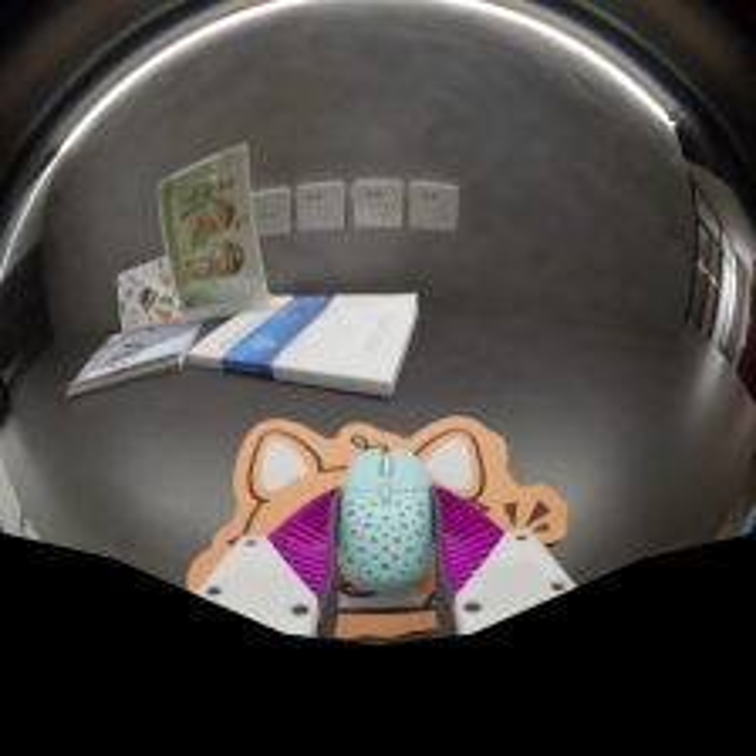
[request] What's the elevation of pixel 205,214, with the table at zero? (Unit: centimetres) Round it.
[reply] 22 cm.
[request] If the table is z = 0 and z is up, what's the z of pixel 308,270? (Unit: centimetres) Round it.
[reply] 7 cm.
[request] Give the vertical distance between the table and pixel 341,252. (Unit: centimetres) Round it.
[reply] 10 cm.
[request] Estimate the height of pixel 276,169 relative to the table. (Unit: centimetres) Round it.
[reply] 28 cm.
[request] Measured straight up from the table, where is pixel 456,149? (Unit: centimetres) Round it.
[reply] 31 cm.
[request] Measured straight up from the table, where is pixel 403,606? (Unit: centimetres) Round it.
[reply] 0 cm.
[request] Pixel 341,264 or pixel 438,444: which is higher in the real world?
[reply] Pixel 341,264.
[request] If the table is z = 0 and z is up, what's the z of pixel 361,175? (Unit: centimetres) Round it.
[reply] 25 cm.
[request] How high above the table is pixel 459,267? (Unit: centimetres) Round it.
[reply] 7 cm.
